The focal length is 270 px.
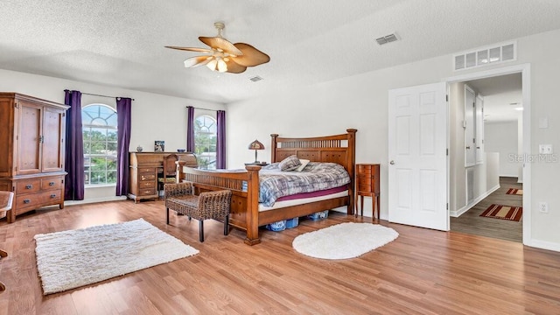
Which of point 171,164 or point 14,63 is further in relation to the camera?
point 171,164

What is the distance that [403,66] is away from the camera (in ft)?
14.7

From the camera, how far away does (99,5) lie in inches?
117

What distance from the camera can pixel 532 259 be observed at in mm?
2883

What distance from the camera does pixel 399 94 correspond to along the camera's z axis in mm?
4379

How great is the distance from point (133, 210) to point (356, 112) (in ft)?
15.2

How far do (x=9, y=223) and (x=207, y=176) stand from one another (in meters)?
3.11

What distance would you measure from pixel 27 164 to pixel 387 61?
6283 mm

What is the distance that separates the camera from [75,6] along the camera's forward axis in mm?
2982

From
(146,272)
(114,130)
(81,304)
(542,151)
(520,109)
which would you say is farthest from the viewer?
(520,109)

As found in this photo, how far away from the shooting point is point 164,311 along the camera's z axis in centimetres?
194

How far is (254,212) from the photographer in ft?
11.1

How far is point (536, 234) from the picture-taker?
330 centimetres

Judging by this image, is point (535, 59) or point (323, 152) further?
point (323, 152)

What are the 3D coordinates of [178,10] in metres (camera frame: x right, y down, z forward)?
(-1.16, -1.66, 3.08)

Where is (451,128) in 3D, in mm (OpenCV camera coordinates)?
(2991, -513, 4738)

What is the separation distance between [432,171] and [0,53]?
22.7 ft

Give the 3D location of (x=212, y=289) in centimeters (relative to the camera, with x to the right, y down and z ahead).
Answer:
(-56, 109, 225)

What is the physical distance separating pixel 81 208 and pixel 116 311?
4390 millimetres

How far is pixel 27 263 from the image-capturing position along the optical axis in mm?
2701

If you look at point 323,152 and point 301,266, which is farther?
point 323,152

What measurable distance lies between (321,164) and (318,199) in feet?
3.14

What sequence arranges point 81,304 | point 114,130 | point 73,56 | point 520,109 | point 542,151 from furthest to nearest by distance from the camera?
point 520,109
point 114,130
point 73,56
point 542,151
point 81,304
